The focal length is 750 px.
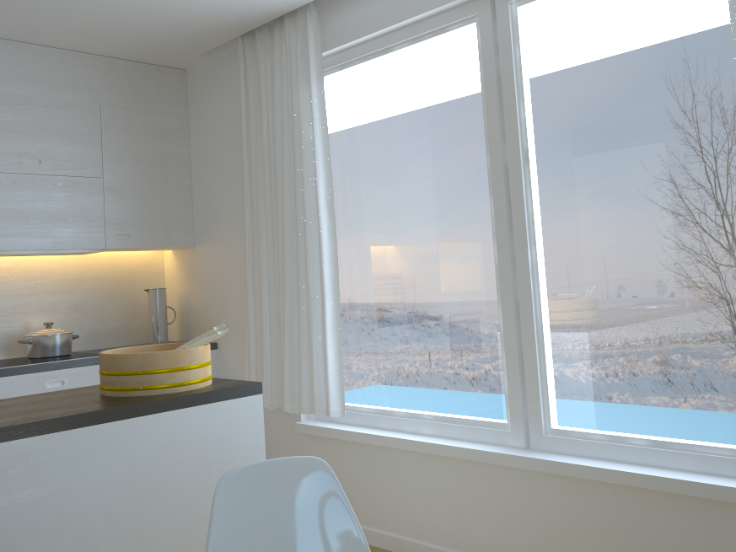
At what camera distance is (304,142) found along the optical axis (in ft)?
12.5

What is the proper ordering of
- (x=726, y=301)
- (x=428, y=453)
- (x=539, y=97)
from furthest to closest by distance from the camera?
(x=428, y=453) → (x=539, y=97) → (x=726, y=301)

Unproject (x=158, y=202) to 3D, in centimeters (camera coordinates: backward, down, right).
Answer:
(-455, -45, -129)

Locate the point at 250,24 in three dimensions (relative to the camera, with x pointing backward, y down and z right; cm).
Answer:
(-398, -137, -64)

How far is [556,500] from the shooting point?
2977mm

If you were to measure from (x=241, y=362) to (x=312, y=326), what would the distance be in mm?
818

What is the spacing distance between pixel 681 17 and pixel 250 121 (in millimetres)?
2349

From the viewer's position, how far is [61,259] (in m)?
4.49

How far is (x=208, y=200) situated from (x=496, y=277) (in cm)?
212

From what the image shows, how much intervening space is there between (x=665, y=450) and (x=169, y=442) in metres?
1.72

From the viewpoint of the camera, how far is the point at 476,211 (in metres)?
3.29

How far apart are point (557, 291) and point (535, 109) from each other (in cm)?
75

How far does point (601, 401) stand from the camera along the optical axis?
2.92m

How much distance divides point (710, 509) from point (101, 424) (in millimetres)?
1977

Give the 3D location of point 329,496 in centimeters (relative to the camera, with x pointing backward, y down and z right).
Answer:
(-167, 48, -9)

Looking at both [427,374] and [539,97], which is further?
[427,374]

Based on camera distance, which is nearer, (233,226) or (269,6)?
(269,6)

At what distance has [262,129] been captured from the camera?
4.06 meters

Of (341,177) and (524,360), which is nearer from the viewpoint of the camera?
(524,360)

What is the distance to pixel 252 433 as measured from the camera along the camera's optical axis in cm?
254

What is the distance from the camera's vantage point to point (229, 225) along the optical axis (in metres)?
4.44

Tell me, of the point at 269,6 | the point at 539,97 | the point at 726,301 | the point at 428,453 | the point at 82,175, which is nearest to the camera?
the point at 726,301

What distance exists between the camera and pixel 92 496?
2138 millimetres
